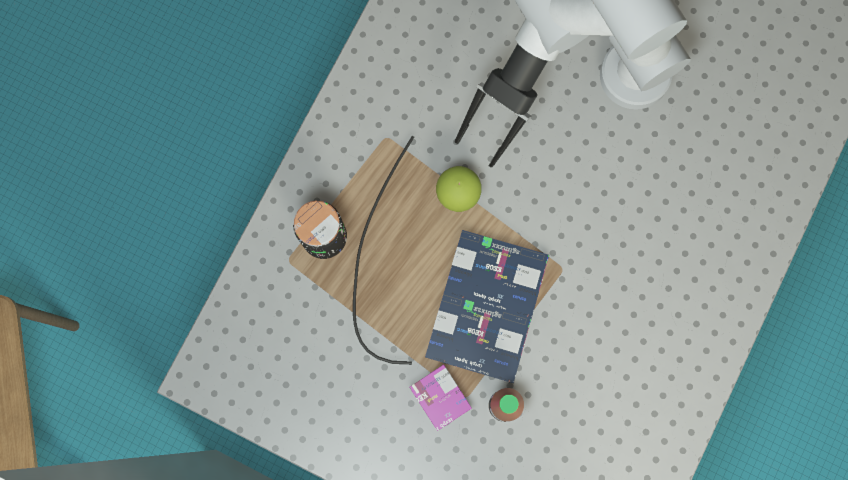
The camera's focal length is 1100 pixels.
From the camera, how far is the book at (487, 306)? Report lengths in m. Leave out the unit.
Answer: 1.92
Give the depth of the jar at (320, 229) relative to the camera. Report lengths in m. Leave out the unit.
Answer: 1.82
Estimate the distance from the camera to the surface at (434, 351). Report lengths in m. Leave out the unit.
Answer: 1.91
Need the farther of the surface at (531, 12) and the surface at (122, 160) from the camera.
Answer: surface at (122, 160)
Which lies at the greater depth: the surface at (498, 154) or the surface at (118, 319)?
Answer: surface at (118, 319)
